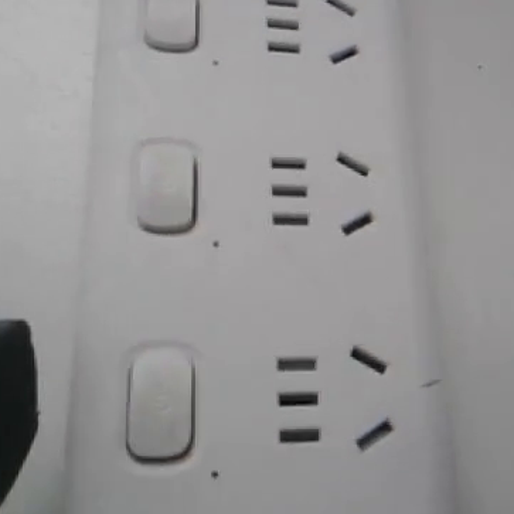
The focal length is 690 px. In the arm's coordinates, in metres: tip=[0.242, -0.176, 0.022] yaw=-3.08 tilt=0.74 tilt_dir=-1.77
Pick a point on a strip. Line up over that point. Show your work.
Strip: pixel (275, 258)
Where the gripper would land: (311, 403)
Error right in the image ≈ -0.007 m
Error up in the image ≈ 0.028 m
Image right, in the arm's axes = (cos(yaw), sin(yaw)) = (cos(-3.08), sin(-3.08)) = (-0.998, -0.062)
Image up, in the arm's axes = (-sin(yaw), cos(yaw)) = (0.062, -0.998)
Move = error right × image right + error up × image up = -0.007 × (-0.998, -0.062) + 0.028 × (0.062, -0.998) = (0.009, -0.028) m
New position = tip + move = (0.242, -0.176) + (0.009, -0.028) = (0.251, -0.204) m
Distance to move = √(0.009² + (-0.028)²) = 0.029 m
Lined up already (within 0.02 m)? 0.029 ≥ 0.02, so no
